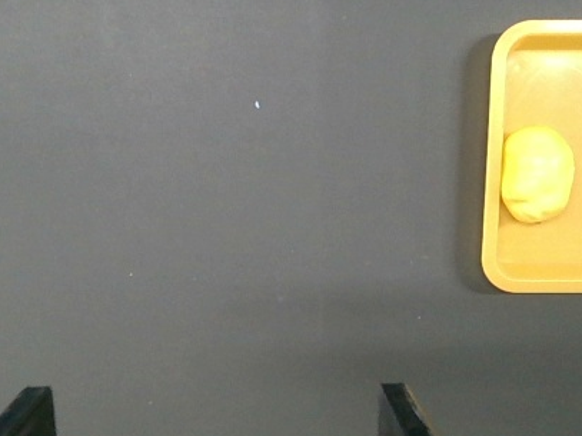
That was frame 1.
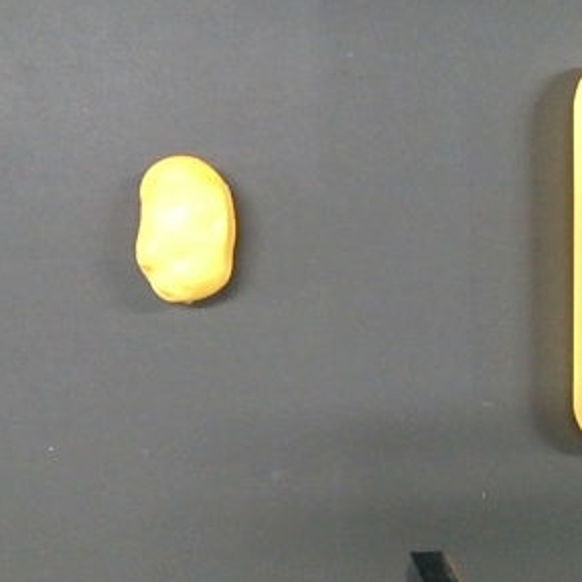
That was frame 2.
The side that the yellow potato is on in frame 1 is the right.
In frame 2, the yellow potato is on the left.
